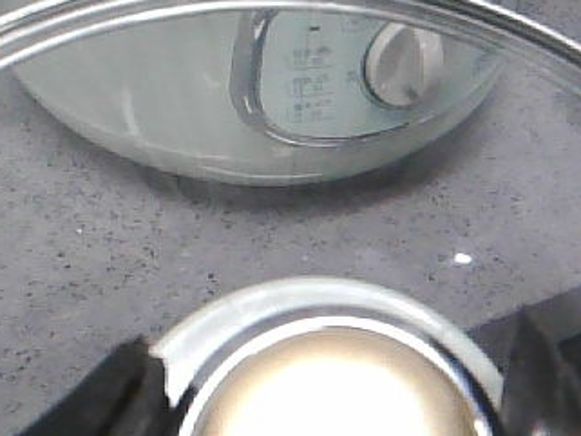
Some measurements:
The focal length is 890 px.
- Ranking the spot at x=402, y=53 and the spot at x=238, y=236 by distance from the camera, which comes out farther?
- the spot at x=238, y=236
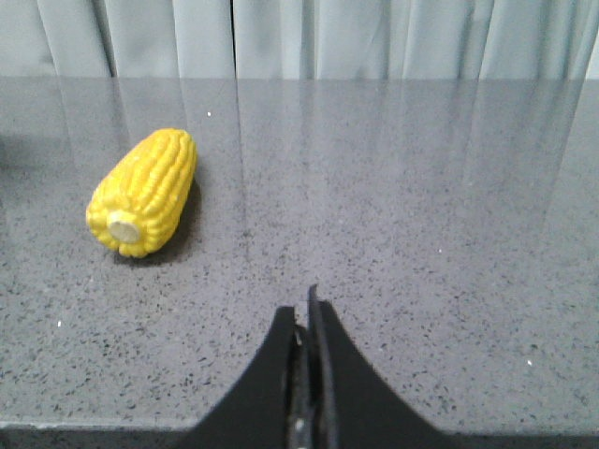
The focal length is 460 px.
- Ranking the spot at x=534, y=410 and the spot at x=206, y=340 by distance from the camera, which comes out farther?
- the spot at x=206, y=340
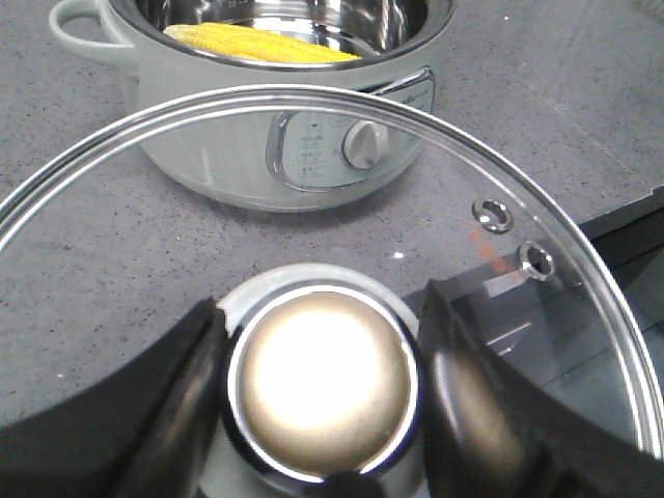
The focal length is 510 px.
- Ranking the spot at x=297, y=72 and the spot at x=164, y=150 by distance from the camera, which comes out farther?
- the spot at x=164, y=150
